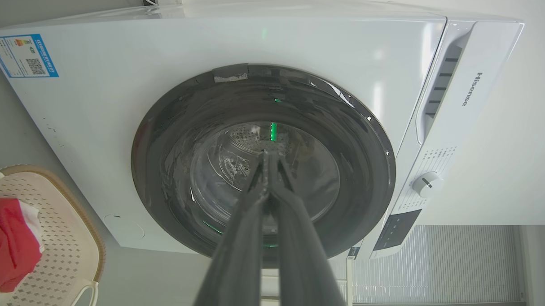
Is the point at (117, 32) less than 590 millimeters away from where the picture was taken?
Yes
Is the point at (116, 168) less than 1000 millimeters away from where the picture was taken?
Yes
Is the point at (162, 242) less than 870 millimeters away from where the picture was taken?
Yes
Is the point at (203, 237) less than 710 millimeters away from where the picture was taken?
Yes
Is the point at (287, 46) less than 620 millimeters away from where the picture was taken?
Yes
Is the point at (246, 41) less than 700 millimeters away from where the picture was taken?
Yes
